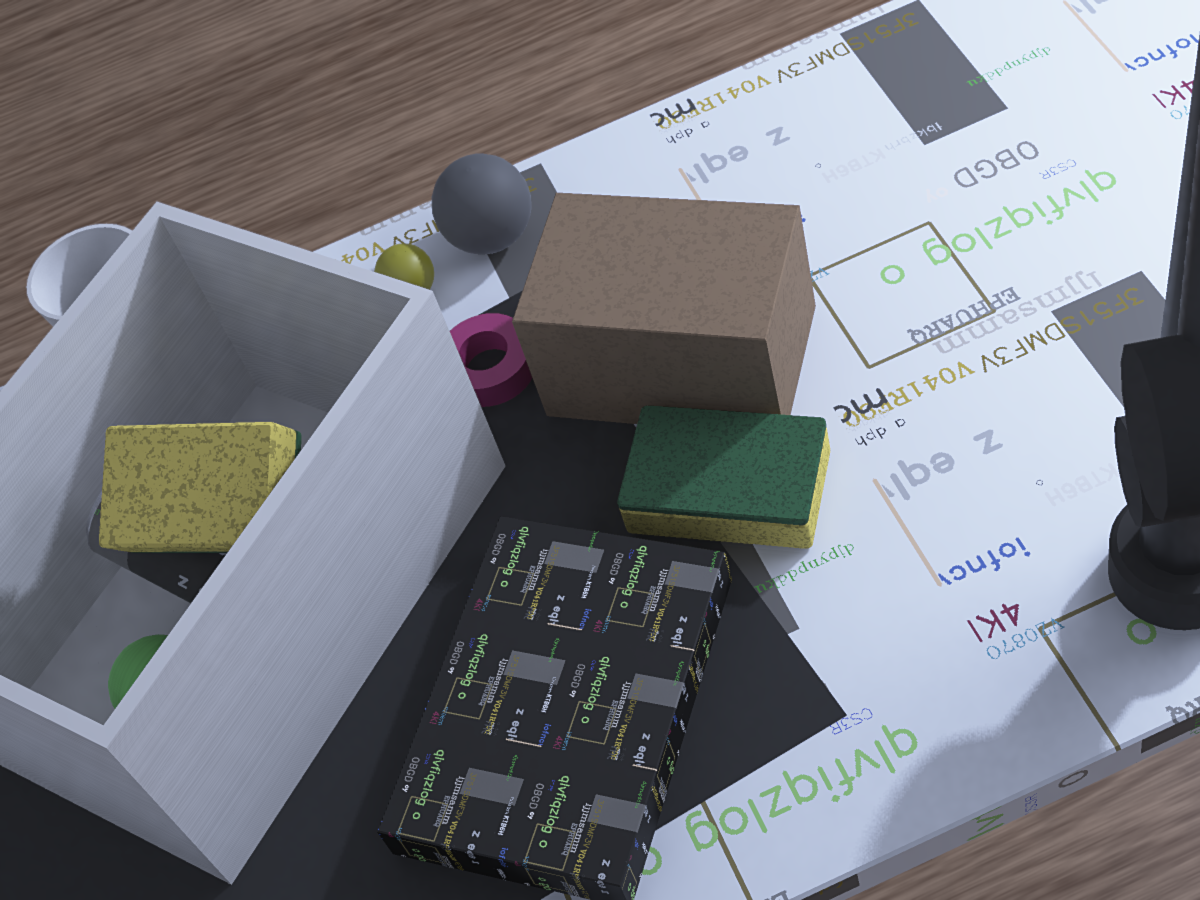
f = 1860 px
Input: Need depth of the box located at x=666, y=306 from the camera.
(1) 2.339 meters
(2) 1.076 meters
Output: (2) 1.076 meters
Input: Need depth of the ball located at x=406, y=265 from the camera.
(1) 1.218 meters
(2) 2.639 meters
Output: (1) 1.218 meters
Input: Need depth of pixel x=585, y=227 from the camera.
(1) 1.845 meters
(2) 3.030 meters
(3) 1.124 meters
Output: (3) 1.124 meters
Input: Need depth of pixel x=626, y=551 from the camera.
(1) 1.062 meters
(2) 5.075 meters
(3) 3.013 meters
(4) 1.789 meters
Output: (1) 1.062 meters
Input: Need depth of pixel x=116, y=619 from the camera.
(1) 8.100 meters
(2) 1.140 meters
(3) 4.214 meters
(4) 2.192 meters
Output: (2) 1.140 meters
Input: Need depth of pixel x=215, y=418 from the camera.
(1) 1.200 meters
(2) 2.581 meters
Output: (1) 1.200 meters
